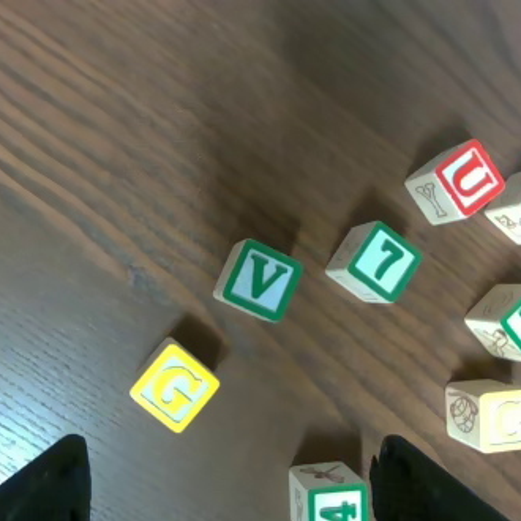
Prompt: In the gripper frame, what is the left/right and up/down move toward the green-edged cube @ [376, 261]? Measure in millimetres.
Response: right by 72, down by 26

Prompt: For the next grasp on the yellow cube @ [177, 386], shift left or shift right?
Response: left

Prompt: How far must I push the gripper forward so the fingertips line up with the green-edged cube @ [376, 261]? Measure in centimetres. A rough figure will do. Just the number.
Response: 15

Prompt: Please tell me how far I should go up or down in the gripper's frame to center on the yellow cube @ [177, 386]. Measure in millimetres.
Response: down by 69

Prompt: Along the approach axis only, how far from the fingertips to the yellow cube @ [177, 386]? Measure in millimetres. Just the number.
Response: 115

